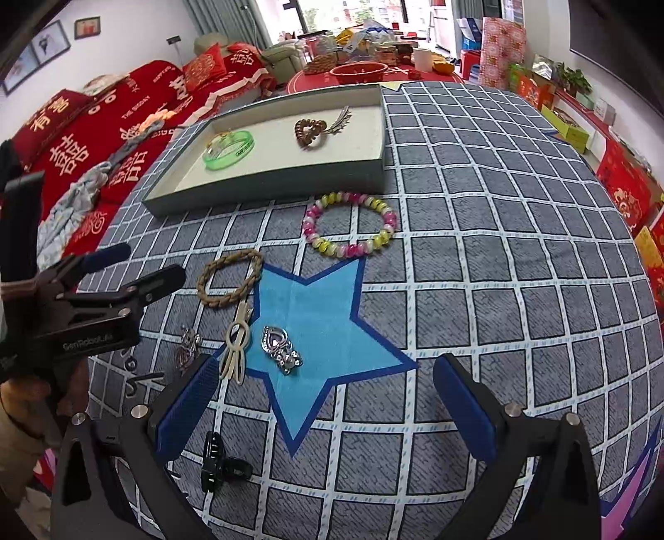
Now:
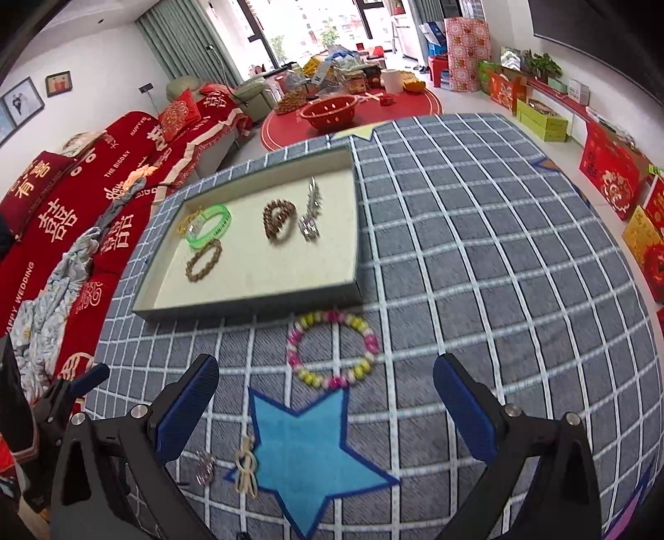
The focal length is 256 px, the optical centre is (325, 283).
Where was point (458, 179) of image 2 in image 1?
[476, 126]
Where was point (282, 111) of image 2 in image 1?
[311, 71]
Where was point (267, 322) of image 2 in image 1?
[285, 204]
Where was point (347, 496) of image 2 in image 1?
[353, 380]
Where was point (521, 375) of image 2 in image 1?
[535, 276]
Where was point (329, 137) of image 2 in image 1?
[359, 84]
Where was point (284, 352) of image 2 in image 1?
[300, 225]
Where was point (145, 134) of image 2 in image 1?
[167, 82]
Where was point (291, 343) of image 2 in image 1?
[309, 215]
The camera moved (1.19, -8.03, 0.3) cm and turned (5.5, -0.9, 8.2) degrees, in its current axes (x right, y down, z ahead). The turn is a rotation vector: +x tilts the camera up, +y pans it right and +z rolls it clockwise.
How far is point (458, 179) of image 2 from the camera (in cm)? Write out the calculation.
Same point in image 1: (476, 126)
Lens distortion: too large to triangulate
Depth by eye: about 25.1 cm
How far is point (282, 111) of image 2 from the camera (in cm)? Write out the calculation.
Same point in image 1: (311, 71)
Lens distortion: too large to triangulate
Depth by eye: about 93.5 cm
